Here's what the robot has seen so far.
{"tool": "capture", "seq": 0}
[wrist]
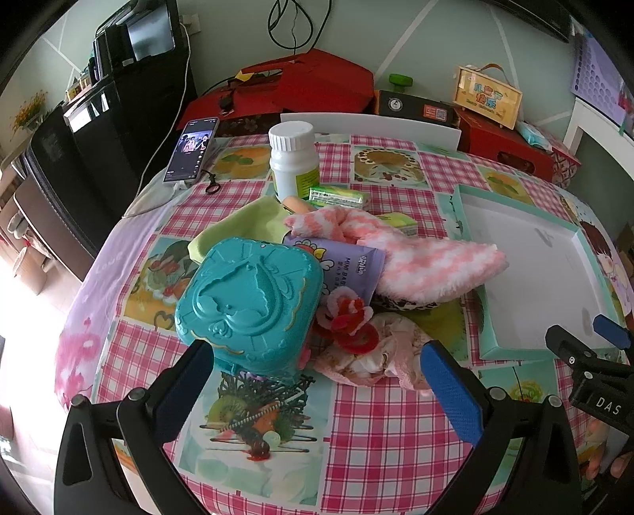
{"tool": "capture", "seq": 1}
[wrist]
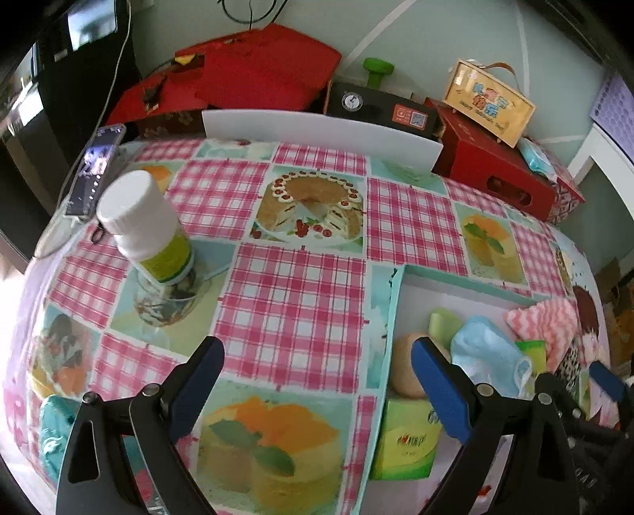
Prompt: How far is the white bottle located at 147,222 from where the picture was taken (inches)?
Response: About 5.4 inches.

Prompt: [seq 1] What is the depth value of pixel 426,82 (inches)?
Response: The camera is 17.0 inches from pixel 426,82.

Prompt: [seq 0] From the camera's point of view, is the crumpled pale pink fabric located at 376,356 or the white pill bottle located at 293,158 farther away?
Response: The white pill bottle is further away.

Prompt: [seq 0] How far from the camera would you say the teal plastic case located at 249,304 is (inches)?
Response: Approximately 4.9 inches.

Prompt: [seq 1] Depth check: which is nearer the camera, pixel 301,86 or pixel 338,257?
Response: The nearer one is pixel 338,257.

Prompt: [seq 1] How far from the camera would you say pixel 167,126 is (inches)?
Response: Somewhere near 17.3 inches.

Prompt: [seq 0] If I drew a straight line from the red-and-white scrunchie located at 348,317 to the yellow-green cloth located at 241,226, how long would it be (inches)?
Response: approx 4.9 inches

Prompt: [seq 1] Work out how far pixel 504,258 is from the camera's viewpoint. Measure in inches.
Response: Roughly 10.0 inches from the viewpoint.

